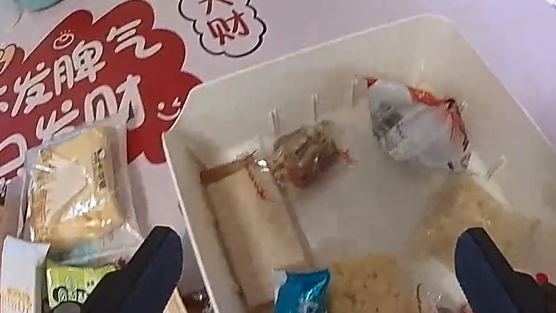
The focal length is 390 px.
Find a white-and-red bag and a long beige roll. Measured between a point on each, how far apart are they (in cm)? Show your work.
White-and-red bag: pixel (411, 127), depth ≈ 29.3 cm
Long beige roll: pixel (253, 226), depth ≈ 28.7 cm
Difference across the image ≈ 14.1 cm
Depth difference = 29.3 − 28.7 = 0.6 cm
Total distance = √(difference across the image² + depth difference²) = √(14.1² + 0.6²) = 14.1 cm
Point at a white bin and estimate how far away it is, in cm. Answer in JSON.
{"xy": [310, 53], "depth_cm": 29.0}
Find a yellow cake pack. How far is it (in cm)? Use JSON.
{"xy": [77, 191], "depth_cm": 28.5}
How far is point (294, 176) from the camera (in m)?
0.306
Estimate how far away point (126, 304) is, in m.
0.076
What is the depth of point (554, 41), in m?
0.422
